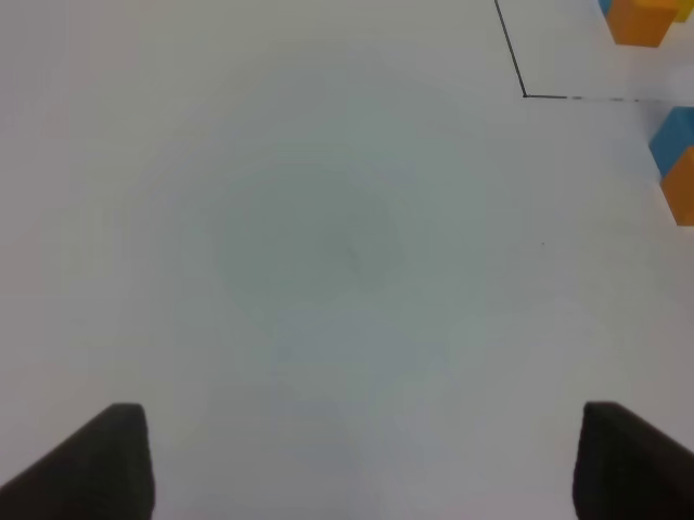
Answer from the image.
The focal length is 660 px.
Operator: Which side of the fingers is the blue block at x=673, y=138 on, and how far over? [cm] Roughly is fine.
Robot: Around 23 cm to the right.
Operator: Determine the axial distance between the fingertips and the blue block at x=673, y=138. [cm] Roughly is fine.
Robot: That'd be 37 cm.
